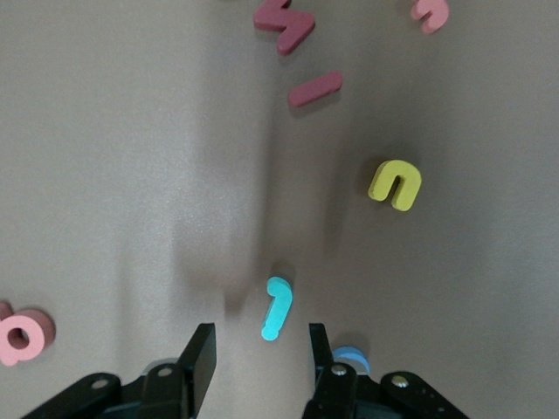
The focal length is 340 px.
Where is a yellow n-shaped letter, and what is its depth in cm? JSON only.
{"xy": [393, 169], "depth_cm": 17.7}
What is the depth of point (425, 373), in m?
0.20
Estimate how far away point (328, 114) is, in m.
0.18
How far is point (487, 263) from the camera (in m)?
0.19
